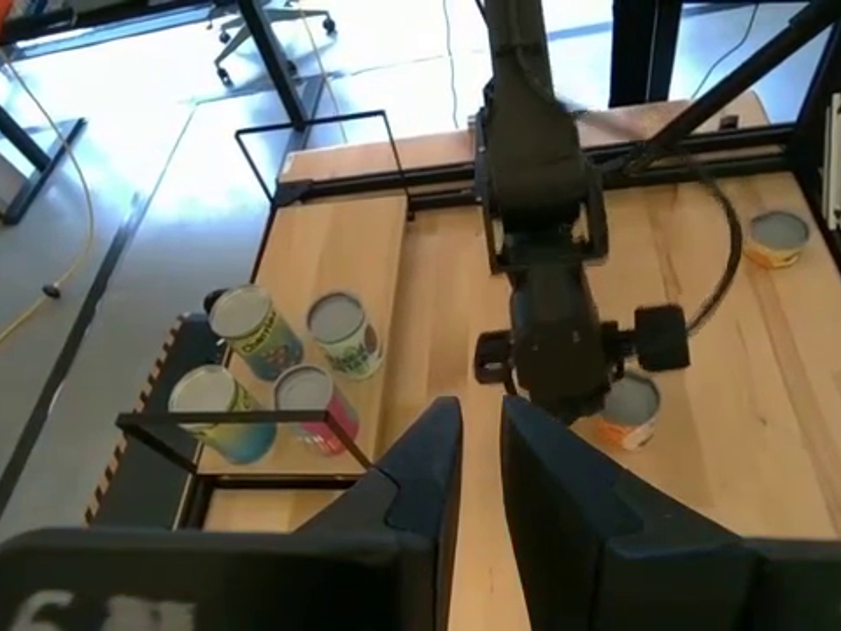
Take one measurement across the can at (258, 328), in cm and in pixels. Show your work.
Real size ≈ 5.8 cm
Endpoints: (233, 347), (279, 315)
Size in the image = √((279 - 233)² + (347 - 315)²) = 56 px
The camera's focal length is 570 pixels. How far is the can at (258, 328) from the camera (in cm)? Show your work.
Distance = focal length × real size / size in the image = 570 × 5.8 / 56 = 59.0 cm
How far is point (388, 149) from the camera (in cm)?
90.8
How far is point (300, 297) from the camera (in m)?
0.727
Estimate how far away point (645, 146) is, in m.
0.730
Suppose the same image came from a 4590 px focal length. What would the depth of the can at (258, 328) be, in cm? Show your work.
Distance = focal length × real size / size in the image = 4590 × 5.8 / 56 = 475.4 cm
